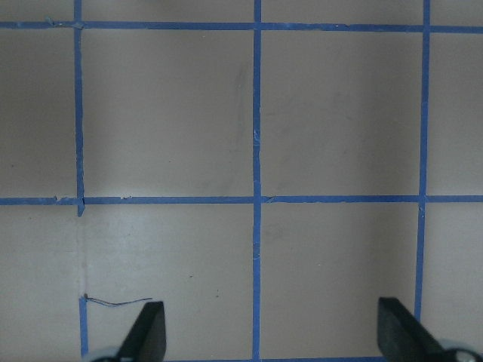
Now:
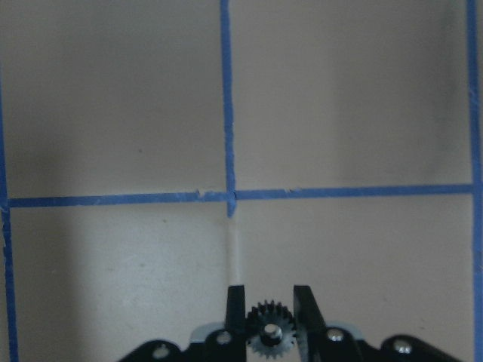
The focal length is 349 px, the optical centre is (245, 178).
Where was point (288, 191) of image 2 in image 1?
[123, 199]
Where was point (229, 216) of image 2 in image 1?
[79, 216]
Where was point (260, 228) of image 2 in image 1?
[102, 225]
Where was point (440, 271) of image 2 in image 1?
[230, 258]
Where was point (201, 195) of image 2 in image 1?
[58, 200]
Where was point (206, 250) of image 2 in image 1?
[61, 240]
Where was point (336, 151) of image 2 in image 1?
[158, 170]
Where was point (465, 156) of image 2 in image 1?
[249, 177]
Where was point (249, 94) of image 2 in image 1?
[94, 127]
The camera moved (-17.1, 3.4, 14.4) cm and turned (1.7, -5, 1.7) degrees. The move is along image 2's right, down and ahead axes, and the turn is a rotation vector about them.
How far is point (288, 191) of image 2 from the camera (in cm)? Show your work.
Match in image 1: (123, 199)
Lens distortion: small
Corrected for the turn = (123, 199) rotated by (-1.7, 5, -1.7) degrees = (157, 212)
Shift in x = 157 - 288 = -131 px
Pixels from centre = 157 - 245 = -88 px
Depth = (focal length * move right - pixels from centre * move ahead) / shift = (349 * (-17.1) - (-88) * 14.4) / (-131) = (-5967.9 - (-1267.2)) / (-131) = -4700.7 / (-131) = 35.9 cm
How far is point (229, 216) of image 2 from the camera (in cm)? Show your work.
Match in image 1: (79, 216)
Lens distortion: small
Corrected for the turn = (79, 216) rotated by (-1.7, 5, -1.7) degrees = (116, 229)
Shift in x = 116 - 229 = -113 px
Pixels from centre = 116 - 245 = -129 px
Depth = (focal length * move right - pixels from centre * move ahead) / shift = (349 * (-17.1) - (-129) * 14.4) / (-113) = (-5967.9 - (-1857.6)) / (-113) = -4110.3 / (-113) = 36.4 cm
